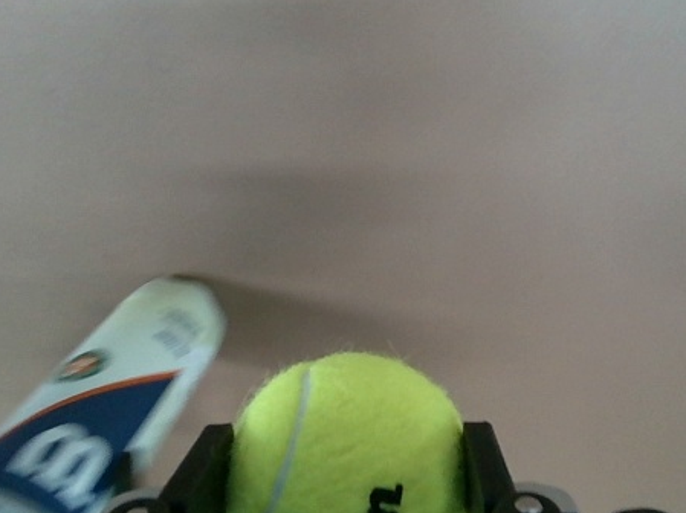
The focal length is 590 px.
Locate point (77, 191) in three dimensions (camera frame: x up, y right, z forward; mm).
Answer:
(46, -187, 429)

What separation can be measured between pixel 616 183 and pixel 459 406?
0.660 ft

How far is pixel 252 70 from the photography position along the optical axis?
0.363m

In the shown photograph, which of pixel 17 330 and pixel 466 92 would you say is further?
pixel 17 330

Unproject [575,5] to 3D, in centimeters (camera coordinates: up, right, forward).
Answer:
(13.7, 12.6, 30.7)

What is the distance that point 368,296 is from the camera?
41.6 cm

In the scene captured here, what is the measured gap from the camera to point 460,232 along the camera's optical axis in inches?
14.96

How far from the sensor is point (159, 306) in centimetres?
39.0

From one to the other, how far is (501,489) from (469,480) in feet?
0.058

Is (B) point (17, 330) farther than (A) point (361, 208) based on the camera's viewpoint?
Yes

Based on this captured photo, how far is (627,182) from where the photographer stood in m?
0.343

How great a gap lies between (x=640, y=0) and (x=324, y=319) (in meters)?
0.285

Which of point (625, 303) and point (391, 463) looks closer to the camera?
point (391, 463)

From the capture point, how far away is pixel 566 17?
31.0cm

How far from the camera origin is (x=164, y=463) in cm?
53.7

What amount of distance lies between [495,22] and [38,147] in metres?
0.316

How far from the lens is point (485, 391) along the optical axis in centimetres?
43.2
